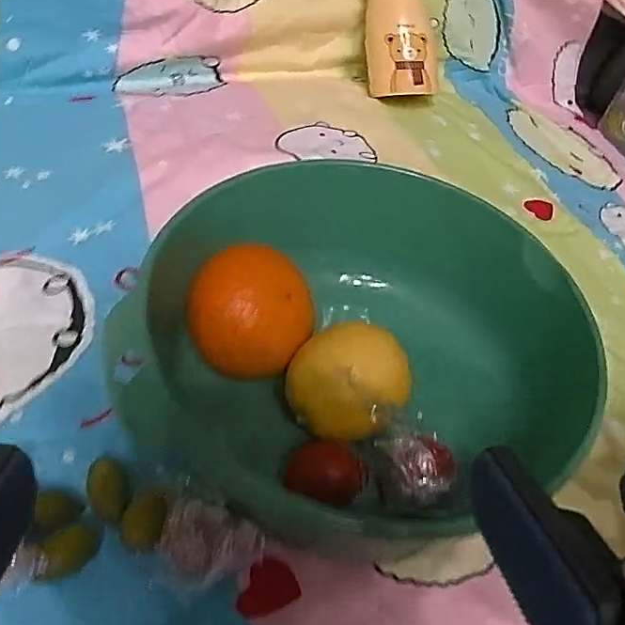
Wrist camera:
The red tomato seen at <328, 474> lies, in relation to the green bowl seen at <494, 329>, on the left side of it in the image.
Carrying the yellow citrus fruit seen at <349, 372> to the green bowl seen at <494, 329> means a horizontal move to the right in the frame.
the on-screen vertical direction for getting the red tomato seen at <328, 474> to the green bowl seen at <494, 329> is up
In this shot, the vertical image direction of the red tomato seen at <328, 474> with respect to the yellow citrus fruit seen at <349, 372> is down.
